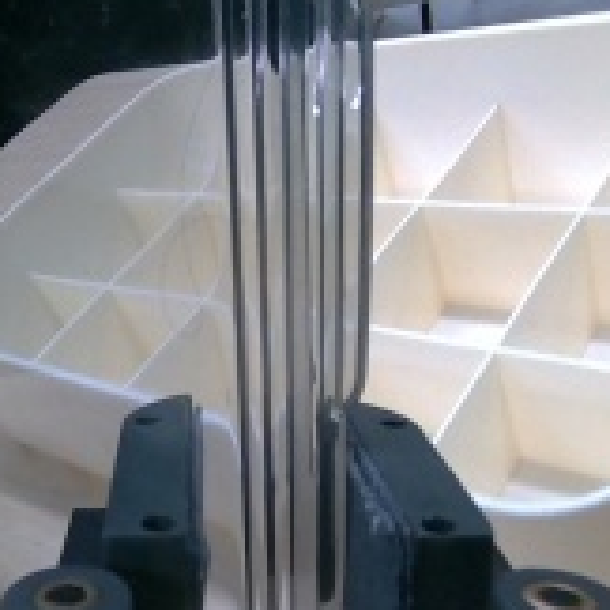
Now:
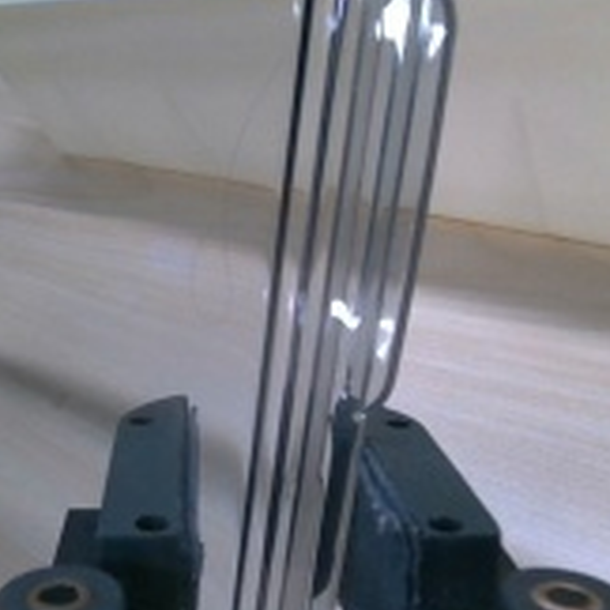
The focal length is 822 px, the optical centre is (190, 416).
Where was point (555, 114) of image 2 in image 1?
hidden
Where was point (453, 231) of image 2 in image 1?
hidden
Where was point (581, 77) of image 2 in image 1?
hidden
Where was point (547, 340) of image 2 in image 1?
out of view
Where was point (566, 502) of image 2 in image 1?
out of view
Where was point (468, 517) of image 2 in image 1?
on the gripper
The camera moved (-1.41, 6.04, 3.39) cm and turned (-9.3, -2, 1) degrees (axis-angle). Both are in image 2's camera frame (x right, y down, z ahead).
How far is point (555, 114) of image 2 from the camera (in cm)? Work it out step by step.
Match in image 1: hidden, so can't triangulate
Depth by eye ≈ 16.7 cm
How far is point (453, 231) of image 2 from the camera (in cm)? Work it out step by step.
Match in image 1: hidden, so can't triangulate
Depth by eye ≈ 22.2 cm
